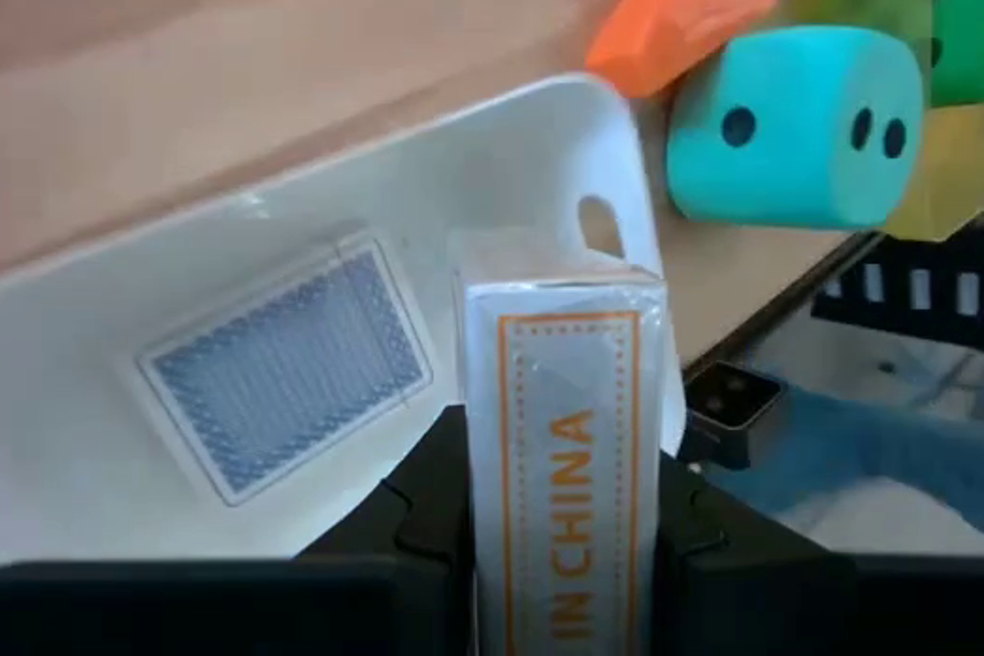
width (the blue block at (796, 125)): 10.8 centimetres.
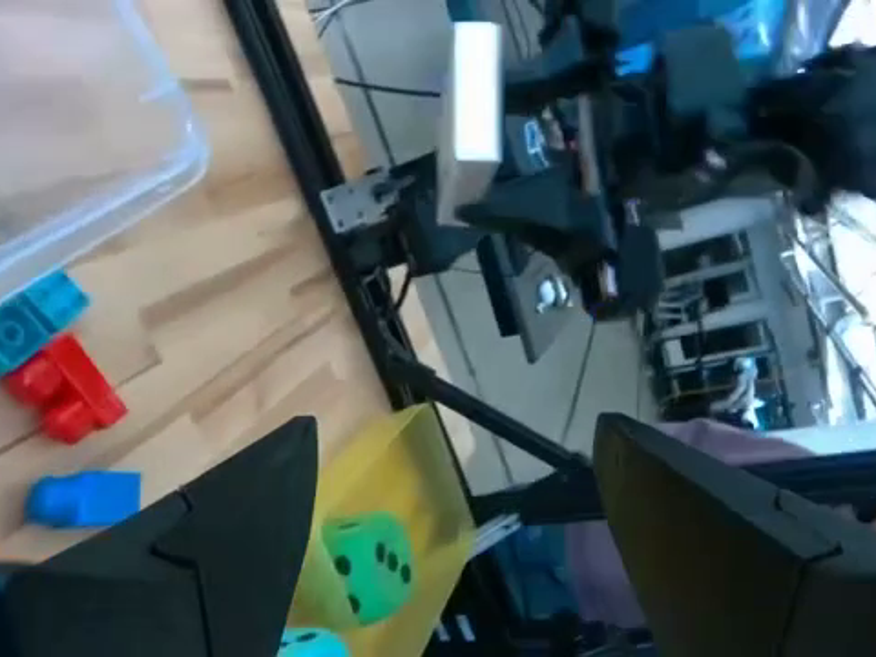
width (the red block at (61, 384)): 4.1 centimetres.
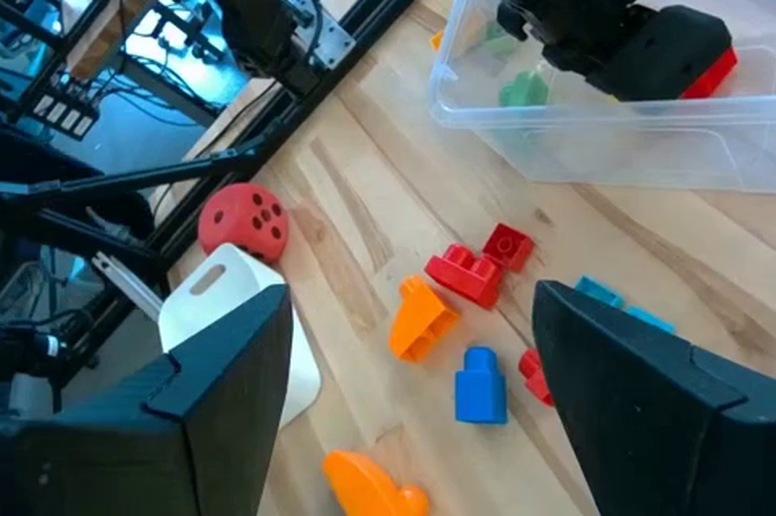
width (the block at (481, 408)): 3.8 centimetres.
